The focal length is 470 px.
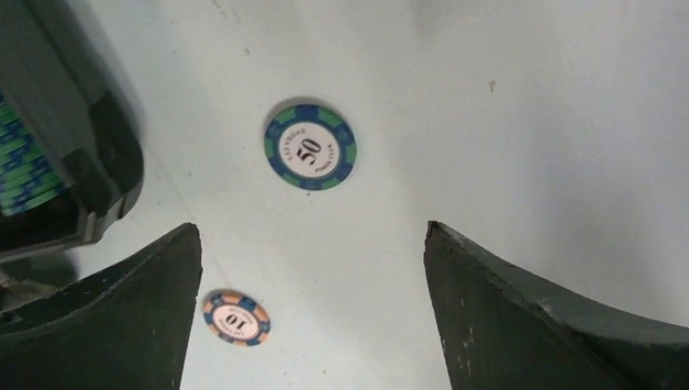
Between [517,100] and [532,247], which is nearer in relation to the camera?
[517,100]

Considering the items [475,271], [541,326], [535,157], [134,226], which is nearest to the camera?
[541,326]

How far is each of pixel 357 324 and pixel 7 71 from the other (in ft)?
0.642

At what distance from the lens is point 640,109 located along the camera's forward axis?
17.1cm

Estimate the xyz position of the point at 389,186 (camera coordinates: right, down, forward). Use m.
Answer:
(0.019, -0.004, 0.206)

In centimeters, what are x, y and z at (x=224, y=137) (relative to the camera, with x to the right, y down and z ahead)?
(-5.3, -2.5, 20.7)

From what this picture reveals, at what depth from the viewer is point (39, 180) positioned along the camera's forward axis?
18.2 cm

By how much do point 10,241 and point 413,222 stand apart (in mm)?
181

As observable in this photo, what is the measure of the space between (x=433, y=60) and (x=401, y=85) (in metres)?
0.015

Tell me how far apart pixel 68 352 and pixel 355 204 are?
15.5 cm

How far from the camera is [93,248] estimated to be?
0.862 ft

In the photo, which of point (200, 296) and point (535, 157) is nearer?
point (535, 157)

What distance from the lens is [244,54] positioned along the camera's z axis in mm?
184

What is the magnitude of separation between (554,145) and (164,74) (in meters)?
0.160

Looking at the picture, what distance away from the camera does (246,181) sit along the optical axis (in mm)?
218

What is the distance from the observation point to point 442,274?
13.2cm

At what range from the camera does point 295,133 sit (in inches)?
7.80

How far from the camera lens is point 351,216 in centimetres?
21.8

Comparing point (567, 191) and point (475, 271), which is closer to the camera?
point (475, 271)

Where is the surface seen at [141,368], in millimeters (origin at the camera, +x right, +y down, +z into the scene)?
(-42, 36, 96)

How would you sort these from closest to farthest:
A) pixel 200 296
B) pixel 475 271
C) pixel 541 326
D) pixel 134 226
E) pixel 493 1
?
pixel 541 326
pixel 475 271
pixel 493 1
pixel 134 226
pixel 200 296

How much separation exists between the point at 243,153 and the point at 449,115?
9.1cm

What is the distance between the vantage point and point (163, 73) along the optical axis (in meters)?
0.195
